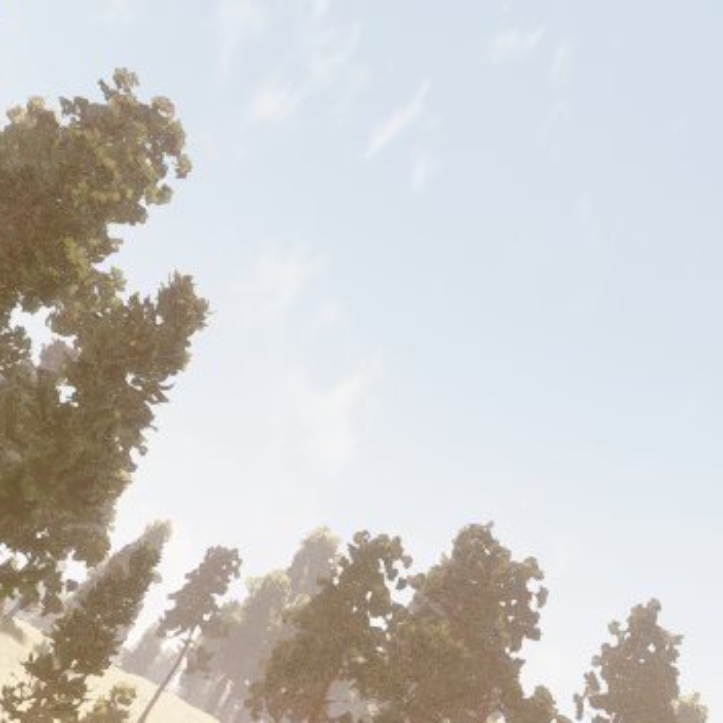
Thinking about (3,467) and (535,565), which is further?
(535,565)

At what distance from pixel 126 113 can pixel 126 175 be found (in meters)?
7.18

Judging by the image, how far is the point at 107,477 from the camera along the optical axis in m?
42.8

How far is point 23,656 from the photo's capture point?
69.9m

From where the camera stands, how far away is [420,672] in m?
54.1

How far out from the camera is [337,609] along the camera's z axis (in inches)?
2149

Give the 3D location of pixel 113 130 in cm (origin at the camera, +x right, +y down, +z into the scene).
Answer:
(-1758, -1575, 5151)

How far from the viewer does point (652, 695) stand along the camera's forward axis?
65.5 m

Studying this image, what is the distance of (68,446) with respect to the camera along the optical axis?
42.8 metres

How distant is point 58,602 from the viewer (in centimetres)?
4747

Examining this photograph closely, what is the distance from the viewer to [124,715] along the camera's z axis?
4997cm

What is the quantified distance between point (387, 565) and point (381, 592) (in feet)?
18.2

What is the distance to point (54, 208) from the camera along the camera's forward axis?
127 ft

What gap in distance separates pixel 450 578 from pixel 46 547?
120 ft

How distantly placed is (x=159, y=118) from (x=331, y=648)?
42915 mm

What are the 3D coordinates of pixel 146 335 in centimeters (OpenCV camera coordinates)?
(-1431, -118, 4567)

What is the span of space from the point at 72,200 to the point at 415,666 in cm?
4106

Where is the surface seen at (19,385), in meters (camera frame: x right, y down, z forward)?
(-23.12, 2.12, 45.83)

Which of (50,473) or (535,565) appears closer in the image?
(50,473)

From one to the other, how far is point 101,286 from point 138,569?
19.4 m
